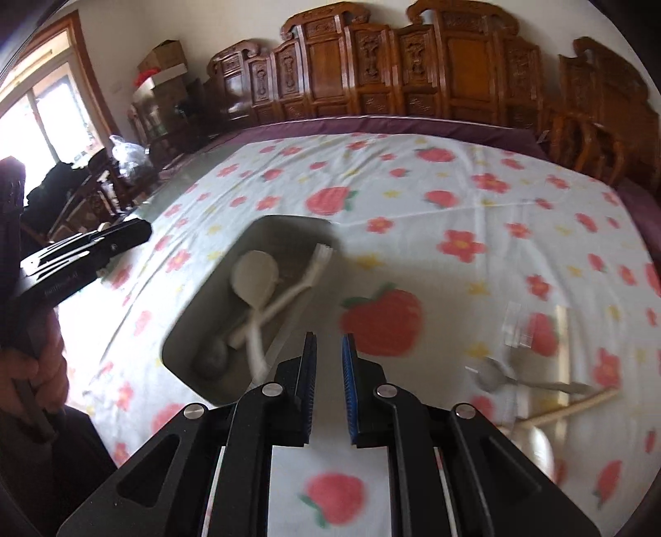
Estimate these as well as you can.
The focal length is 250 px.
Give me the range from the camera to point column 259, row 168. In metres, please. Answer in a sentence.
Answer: Point column 259, row 168 is at a depth of 0.549 m.
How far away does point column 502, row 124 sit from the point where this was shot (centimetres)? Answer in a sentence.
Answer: Point column 502, row 124 lies at roughly 76.1 cm from the camera.
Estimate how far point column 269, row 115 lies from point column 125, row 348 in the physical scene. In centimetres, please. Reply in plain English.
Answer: Straight-line distance, point column 125, row 348 to point column 269, row 115: 149.7 cm.
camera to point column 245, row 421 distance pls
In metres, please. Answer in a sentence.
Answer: Point column 245, row 421 lies at roughly 0.061 m from the camera.
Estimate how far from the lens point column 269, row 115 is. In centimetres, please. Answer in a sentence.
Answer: Point column 269, row 115 lies at roughly 129.2 cm from the camera.
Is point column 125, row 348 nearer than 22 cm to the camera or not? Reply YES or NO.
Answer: NO
